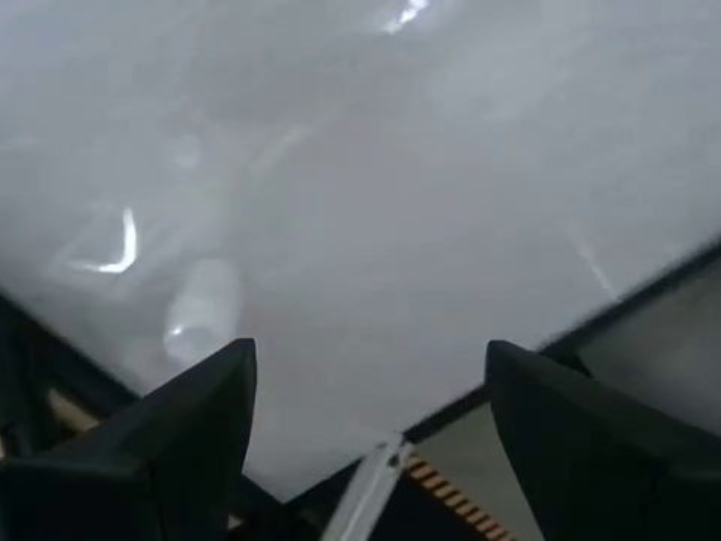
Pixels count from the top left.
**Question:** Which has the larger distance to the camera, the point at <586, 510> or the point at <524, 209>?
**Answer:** The point at <524, 209>.

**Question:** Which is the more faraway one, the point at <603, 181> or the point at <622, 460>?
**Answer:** The point at <603, 181>.

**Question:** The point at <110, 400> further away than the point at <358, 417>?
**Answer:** No.

